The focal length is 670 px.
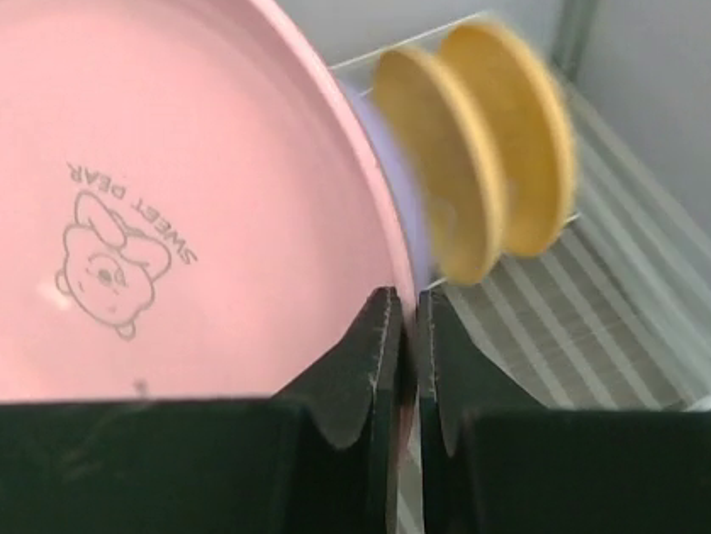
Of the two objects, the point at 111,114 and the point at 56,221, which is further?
the point at 56,221

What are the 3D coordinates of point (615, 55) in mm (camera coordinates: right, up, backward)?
(269, 220, -654)

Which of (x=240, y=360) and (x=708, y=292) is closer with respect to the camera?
(x=240, y=360)

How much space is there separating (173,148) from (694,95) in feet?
1.734

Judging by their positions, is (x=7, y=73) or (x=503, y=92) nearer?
(x=7, y=73)

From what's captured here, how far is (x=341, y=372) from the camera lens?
0.316ft

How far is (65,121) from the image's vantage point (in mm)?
193

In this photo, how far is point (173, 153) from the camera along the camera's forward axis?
0.180 metres

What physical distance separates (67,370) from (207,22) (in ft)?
0.405

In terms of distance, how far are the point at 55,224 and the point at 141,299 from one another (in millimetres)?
35

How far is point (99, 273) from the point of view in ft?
0.676

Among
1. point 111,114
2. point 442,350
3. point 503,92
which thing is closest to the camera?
point 442,350

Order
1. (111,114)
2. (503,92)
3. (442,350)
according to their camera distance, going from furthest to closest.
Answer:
1. (503,92)
2. (111,114)
3. (442,350)

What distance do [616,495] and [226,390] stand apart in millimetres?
173

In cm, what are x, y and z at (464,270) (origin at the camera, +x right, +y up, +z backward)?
(8.7, -0.3, -52.9)

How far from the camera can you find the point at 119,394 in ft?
0.707

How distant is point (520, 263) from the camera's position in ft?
1.937

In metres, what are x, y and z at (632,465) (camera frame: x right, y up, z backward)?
(0.014, -0.010, -0.032)

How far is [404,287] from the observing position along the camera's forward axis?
0.437 ft

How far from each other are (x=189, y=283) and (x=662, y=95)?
0.559 metres

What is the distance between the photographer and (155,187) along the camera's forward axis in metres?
0.186

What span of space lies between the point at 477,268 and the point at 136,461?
0.483 m

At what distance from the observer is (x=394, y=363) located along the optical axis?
10.7 cm
